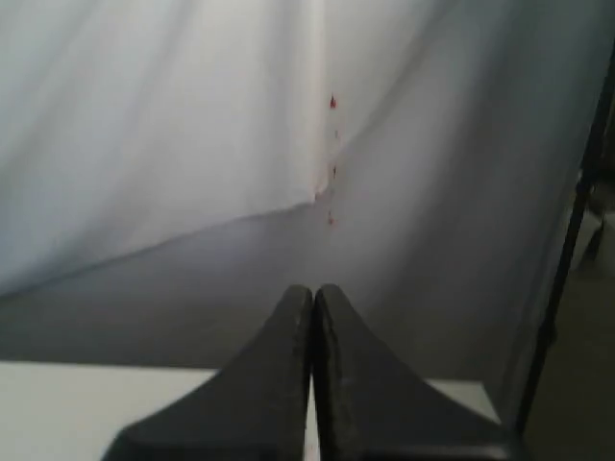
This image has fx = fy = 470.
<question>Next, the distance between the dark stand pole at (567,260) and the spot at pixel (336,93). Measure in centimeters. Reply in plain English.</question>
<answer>A string stretched from the dark stand pole at (567,260) to the spot at pixel (336,93) would measure 57.7 cm.</answer>
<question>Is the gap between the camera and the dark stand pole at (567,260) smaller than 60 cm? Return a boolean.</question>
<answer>False</answer>
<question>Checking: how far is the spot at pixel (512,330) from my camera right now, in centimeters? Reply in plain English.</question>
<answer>From where the picture was taken, the spot at pixel (512,330) is about 110.5 cm away.</answer>
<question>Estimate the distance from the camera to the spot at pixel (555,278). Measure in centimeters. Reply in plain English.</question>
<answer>The estimated depth of the spot at pixel (555,278) from the camera is 99.5 cm.</answer>
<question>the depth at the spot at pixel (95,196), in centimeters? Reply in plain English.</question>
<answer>The camera's distance to the spot at pixel (95,196) comes out to 95.7 cm.</answer>
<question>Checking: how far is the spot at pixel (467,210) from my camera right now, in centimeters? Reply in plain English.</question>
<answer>The camera is separated from the spot at pixel (467,210) by 98.8 cm.</answer>
